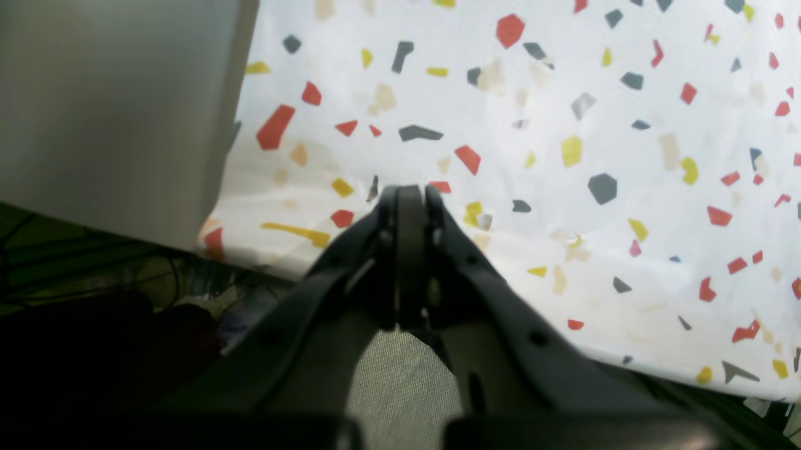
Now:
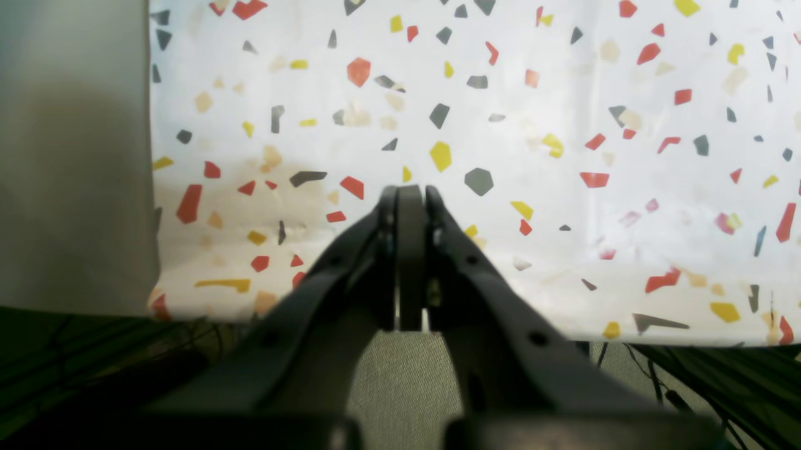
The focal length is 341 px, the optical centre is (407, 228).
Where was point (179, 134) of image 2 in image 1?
[286, 39]
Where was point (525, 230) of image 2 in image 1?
[635, 252]
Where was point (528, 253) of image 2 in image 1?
[631, 276]
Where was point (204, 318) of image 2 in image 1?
[264, 267]
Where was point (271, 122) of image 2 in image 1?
[394, 58]
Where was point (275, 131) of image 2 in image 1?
[396, 70]
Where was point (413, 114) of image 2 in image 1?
[556, 95]
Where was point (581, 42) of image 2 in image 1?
[739, 74]
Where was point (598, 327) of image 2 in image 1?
[691, 369]
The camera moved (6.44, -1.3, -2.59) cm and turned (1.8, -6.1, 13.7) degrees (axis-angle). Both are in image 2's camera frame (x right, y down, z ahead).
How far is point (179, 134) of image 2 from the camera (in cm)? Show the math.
Same point in image 1: (286, 39)
Lens distortion: small
With the camera's turn undone = (286, 39) rotated by (-1.8, 6.1, -13.7) degrees = (289, 87)
Parallax in x = 289 − 179 = 110 px
Pixels from centre = 289 − 407 = -118 px
Depth = (focal length × move right − pixels from centre × move ahead) ÷ parallax = (341 × 6.44 − (-118) × (-2.59)) ÷ 110 = (2196.04 − 305.62) ÷ 110 = 1890.42 ÷ 110 = 17.2 cm
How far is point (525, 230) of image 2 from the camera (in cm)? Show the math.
Same point in image 1: (635, 252)
Lens distortion: small
With the camera's turn undone = (635, 252) rotated by (-1.8, 6.1, -13.7) degrees = (692, 201)
Parallax in x = 692 − 525 = 167 px
Pixels from centre = 692 − 407 = 285 px
Depth = (focal length × move right − pixels from centre × move ahead) ÷ parallax = (341 × 6.44 − 285 × (-2.59)) ÷ 167 = (2196.04 − (-738.15)) ÷ 167 = 2934.19 ÷ 167 = 17.6 cm
